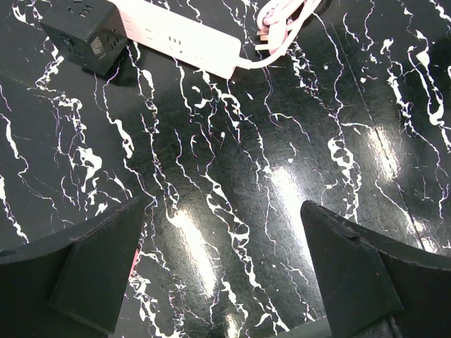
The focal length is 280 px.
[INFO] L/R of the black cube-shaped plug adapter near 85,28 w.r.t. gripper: left
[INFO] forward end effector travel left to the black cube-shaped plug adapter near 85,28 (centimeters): 21.8
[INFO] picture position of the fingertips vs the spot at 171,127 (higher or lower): lower
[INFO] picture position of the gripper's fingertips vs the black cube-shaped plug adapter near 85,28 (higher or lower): lower
